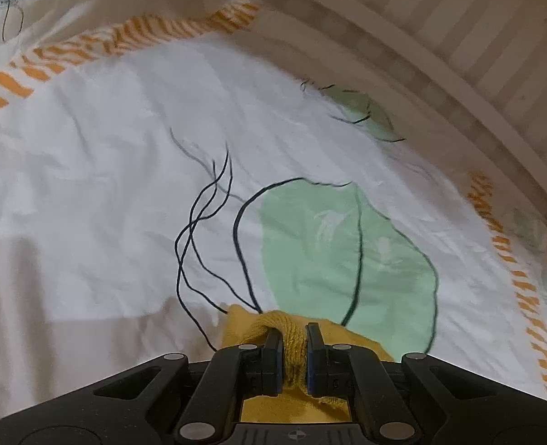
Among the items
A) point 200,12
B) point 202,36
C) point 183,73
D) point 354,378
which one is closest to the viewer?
point 354,378

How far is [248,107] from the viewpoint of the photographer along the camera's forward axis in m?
0.447

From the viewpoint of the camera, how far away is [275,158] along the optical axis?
0.388 meters

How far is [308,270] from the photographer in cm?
28.4

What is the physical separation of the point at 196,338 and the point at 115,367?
0.054 m

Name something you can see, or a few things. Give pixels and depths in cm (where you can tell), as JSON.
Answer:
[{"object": "white bedcover", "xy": [95, 186], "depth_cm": 22.2}, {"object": "white slatted bed rail", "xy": [459, 41], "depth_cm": 77.7}, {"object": "small yellow knit garment", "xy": [246, 322]}]

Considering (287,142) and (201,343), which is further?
(287,142)

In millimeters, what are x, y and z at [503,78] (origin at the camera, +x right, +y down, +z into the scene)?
(682, -460, 791)

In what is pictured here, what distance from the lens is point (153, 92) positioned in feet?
1.140

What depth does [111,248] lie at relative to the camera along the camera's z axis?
19.7cm

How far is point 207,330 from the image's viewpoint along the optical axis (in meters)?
0.197

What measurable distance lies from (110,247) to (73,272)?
31 millimetres

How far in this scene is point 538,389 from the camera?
1.020 ft

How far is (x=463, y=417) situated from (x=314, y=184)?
0.348 meters

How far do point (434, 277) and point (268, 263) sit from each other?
0.687 feet

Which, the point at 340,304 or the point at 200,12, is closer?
the point at 340,304

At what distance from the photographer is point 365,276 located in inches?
12.42

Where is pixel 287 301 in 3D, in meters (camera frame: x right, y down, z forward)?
(0.010, 0.059, 0.248)
